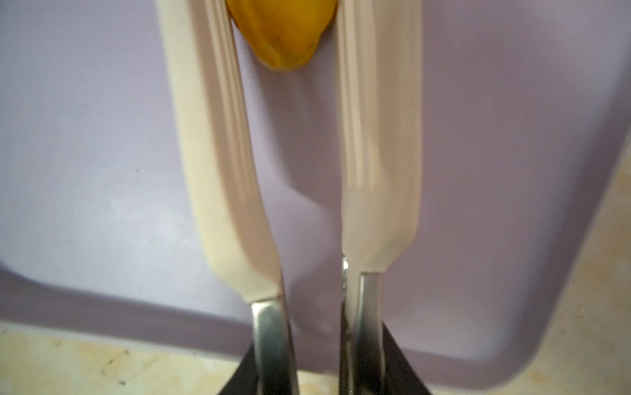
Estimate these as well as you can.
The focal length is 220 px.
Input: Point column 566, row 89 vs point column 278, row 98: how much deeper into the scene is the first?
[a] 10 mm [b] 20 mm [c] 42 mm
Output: b
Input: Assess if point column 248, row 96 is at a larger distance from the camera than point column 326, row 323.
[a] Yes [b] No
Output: b
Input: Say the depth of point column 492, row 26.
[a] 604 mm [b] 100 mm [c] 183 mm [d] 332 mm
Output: b
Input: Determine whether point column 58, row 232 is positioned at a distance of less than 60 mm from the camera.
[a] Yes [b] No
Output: b
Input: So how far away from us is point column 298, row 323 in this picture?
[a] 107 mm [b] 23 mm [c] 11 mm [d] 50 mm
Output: a
